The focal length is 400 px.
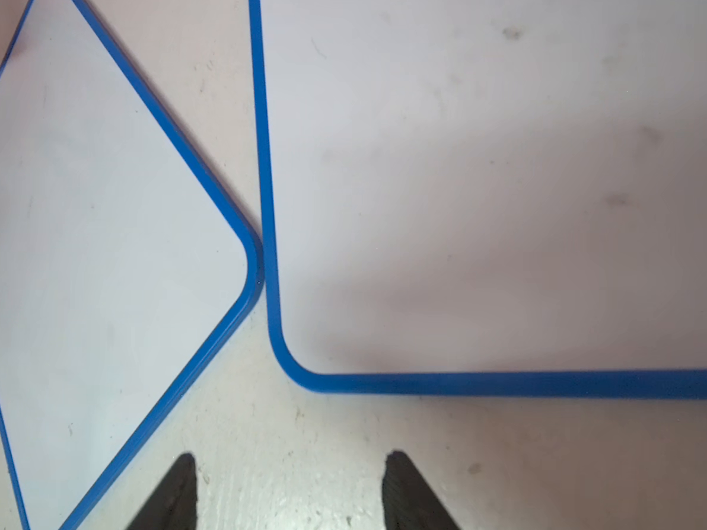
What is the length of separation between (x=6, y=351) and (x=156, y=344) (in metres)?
0.156

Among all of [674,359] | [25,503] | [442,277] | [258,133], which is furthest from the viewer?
[25,503]

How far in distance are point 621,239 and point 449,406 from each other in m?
0.061

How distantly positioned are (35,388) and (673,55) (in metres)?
0.316

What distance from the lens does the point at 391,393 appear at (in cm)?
13.0

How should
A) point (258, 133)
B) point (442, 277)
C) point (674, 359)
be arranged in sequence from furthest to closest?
point (258, 133) > point (442, 277) > point (674, 359)

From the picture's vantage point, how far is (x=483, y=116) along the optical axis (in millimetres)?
125

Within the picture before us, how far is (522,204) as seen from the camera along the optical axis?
0.119 metres

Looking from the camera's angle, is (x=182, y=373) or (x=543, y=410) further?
(x=182, y=373)

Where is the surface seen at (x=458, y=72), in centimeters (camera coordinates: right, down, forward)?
(3.2, -5.6, 12.8)

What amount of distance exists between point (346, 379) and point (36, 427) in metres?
0.210

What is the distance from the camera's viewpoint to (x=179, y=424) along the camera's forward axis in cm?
16.9

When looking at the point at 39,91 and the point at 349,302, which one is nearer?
the point at 349,302

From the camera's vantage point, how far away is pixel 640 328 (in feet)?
0.352

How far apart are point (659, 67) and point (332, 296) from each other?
0.105 meters

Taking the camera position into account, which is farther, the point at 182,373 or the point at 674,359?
the point at 182,373

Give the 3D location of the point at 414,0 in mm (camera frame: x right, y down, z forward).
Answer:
(20, -84, 136)

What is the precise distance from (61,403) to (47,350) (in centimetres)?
3.4

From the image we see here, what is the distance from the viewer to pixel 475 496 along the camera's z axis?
12.0cm

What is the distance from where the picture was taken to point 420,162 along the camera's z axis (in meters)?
0.131

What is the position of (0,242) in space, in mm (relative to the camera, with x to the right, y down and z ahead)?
(-260, -15, 258)

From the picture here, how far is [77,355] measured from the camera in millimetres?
205

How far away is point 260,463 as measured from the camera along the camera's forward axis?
0.150 m
